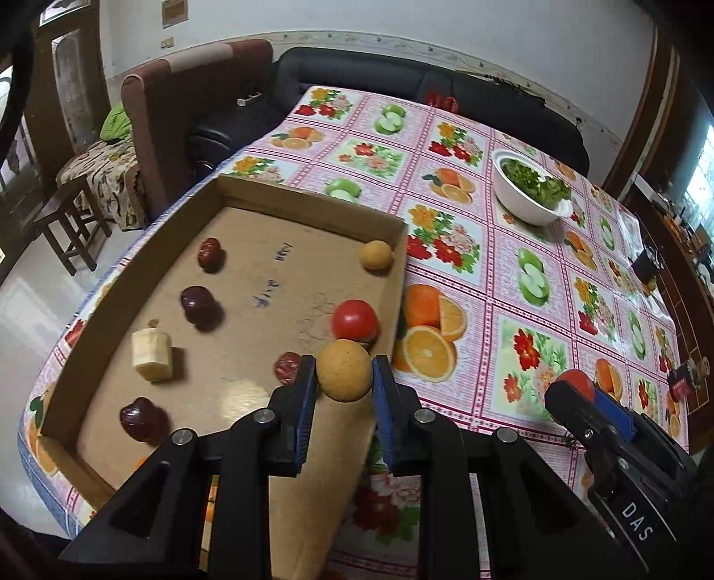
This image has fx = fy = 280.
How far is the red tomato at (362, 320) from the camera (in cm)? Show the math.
Real size ~ 3.2 cm
Endpoints: (332, 317), (379, 323)
Size in pixels = sqrt((379 - 332)**2 + (323 - 317)**2) = 47 px
Distance = focal length * real size / size in pixels = 280 * 3.2 / 47 = 19.1 cm
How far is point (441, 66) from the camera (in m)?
1.04
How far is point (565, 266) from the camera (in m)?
0.29
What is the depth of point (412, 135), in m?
0.40
